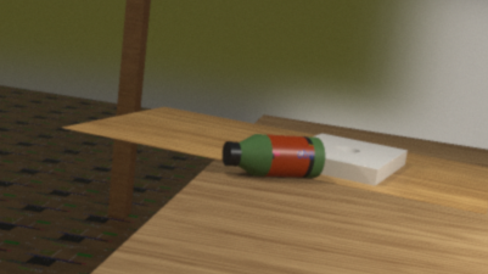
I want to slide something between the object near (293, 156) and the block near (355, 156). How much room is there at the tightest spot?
About 1.0 centimetres
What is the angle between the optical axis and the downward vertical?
About 80°
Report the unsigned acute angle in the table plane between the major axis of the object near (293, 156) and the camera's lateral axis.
About 22°
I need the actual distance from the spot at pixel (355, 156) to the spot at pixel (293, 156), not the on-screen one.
About 13.8 centimetres
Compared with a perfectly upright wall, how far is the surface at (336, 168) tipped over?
About 1°
